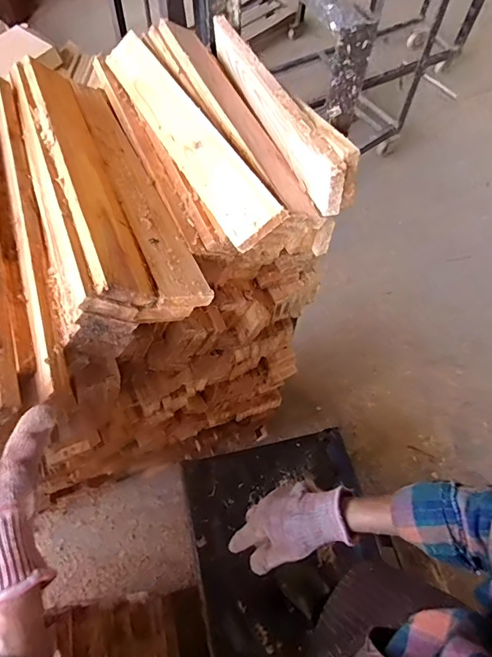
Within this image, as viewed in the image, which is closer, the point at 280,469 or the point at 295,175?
the point at 295,175

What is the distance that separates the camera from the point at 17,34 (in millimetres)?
2119

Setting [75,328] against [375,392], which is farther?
[375,392]

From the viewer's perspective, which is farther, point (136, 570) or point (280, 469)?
point (136, 570)

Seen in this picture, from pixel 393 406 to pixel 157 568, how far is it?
1.277 metres

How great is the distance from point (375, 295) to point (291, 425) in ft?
2.641

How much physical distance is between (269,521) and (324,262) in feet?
6.588

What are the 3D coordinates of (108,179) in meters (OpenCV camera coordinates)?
(-0.189, -0.205, 0.591)

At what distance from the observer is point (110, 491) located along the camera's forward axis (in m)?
1.832

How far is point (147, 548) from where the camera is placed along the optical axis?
1805 millimetres

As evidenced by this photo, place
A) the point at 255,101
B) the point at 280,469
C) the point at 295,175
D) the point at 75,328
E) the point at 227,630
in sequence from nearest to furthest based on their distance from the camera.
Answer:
the point at 75,328 < the point at 295,175 < the point at 255,101 < the point at 227,630 < the point at 280,469

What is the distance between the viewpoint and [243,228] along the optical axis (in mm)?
528

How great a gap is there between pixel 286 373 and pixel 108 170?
2.206 feet

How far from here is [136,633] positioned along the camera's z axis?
109.5 centimetres

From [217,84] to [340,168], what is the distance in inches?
12.78

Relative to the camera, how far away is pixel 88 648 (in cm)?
81.1

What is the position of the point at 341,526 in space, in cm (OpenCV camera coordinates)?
(10.1, 20.9, 46.2)

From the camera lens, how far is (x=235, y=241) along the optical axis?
0.531 meters

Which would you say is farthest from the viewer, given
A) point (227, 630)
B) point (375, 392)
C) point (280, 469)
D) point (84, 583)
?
point (375, 392)

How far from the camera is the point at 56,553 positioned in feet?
5.654

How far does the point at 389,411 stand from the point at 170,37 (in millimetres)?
1815

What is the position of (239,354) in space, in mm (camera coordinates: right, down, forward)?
(-15, 54, 909)

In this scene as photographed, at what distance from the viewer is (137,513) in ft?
6.040
